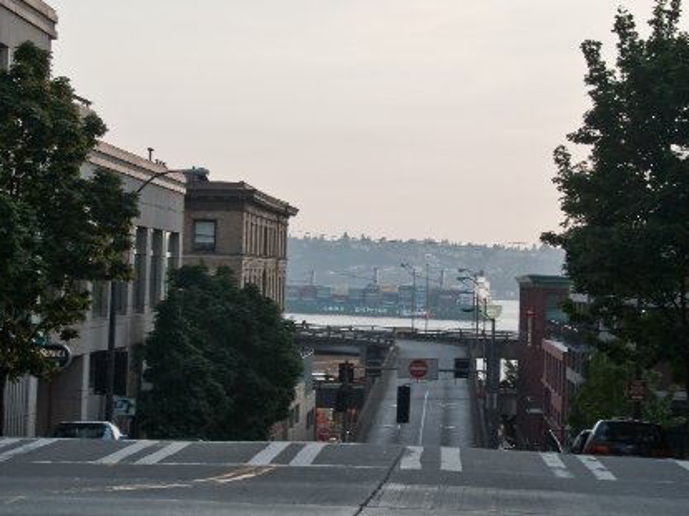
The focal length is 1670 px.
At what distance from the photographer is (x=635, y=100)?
38.1 m

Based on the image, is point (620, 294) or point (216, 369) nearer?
point (620, 294)

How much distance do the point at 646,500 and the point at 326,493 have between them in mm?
3627

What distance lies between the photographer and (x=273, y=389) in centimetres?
6968

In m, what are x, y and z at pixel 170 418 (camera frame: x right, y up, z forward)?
(-6.53, -6.03, 62.84)

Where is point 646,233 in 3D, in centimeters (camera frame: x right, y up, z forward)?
(641, 53, 3548)

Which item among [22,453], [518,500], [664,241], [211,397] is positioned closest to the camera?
[518,500]

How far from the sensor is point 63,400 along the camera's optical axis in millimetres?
62923

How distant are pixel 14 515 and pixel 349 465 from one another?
266 inches

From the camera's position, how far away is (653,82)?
124 feet

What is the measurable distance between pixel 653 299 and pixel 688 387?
7.06ft

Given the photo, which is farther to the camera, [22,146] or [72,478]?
[22,146]

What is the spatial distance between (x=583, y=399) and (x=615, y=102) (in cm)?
3515

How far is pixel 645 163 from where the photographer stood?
125 ft

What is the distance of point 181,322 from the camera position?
6516cm

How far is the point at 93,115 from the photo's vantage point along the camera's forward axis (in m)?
42.0

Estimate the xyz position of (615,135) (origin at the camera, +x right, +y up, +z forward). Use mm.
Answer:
(6178, 2805, 38134)

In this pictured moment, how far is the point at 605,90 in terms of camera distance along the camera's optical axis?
3852cm

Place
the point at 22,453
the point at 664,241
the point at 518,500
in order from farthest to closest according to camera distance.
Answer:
1. the point at 664,241
2. the point at 22,453
3. the point at 518,500

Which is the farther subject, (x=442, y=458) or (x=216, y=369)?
(x=216, y=369)

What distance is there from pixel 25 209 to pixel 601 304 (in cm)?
1334

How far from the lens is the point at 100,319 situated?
6581cm

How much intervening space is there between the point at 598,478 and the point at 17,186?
71.9ft
